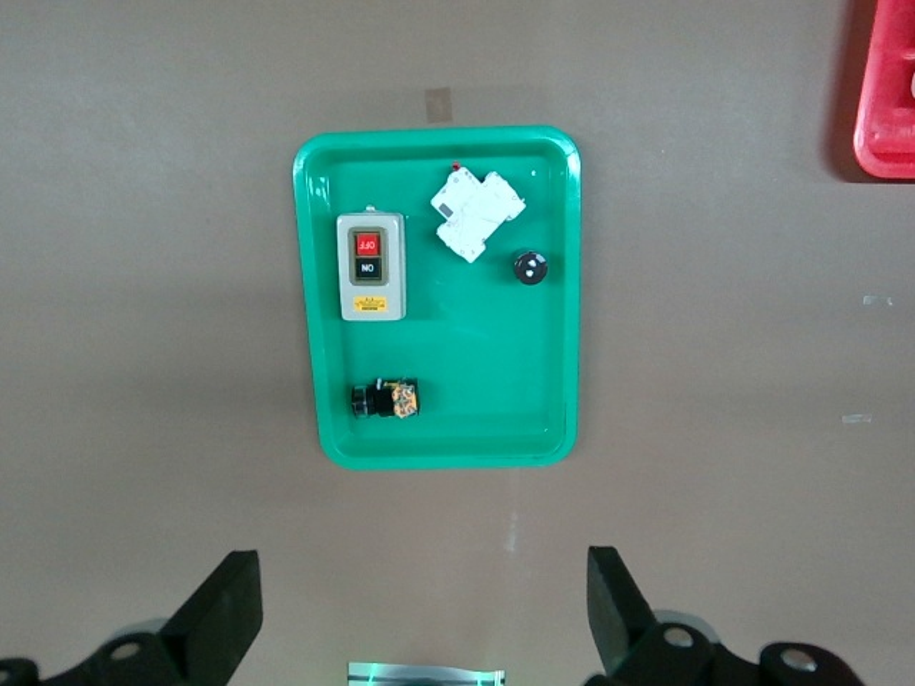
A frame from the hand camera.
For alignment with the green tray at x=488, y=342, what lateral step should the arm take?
Right 1.4 inches.
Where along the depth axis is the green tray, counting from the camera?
22.4 inches.
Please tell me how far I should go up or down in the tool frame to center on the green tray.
Up 1.3 inches.
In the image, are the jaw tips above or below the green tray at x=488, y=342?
Below.
